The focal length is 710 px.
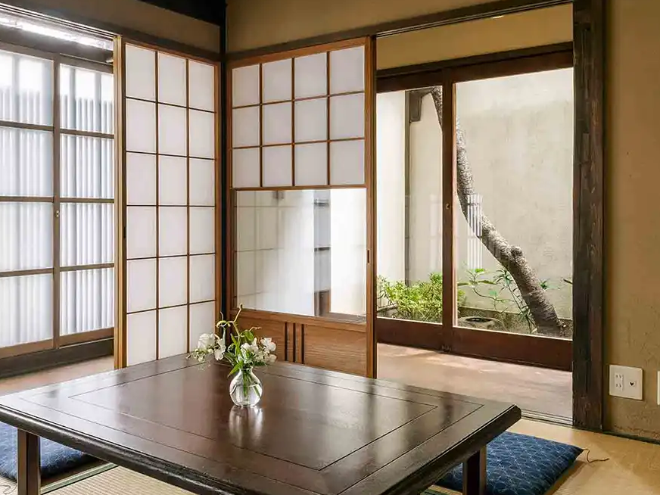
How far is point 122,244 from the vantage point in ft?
14.3

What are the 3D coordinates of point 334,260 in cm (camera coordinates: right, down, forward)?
(1, 10, 482)

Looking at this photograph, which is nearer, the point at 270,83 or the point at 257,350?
the point at 257,350

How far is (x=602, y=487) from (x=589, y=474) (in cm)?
14

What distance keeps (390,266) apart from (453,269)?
78 cm

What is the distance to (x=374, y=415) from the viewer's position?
2369mm

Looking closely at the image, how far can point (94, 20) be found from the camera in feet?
13.7

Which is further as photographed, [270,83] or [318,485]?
[270,83]

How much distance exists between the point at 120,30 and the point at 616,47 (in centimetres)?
278

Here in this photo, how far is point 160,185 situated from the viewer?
466 centimetres

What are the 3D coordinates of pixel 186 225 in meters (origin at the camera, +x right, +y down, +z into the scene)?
(-1.01, -0.15, 4.86)

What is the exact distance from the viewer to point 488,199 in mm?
6445

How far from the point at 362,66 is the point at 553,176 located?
240cm

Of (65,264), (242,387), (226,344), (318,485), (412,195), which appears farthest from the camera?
(412,195)

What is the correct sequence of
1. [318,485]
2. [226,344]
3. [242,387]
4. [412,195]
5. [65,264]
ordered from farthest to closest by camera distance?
[412,195] → [65,264] → [226,344] → [242,387] → [318,485]

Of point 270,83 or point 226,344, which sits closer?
point 226,344

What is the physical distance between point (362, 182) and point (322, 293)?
82 centimetres

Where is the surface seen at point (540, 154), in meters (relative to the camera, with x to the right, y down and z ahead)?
(1.73, -0.76, 6.17)

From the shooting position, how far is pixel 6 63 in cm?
508

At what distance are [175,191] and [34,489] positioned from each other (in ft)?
8.78

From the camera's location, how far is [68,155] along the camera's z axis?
18.3 feet

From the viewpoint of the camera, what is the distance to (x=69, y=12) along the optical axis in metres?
4.02

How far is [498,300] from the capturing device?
20.7 ft
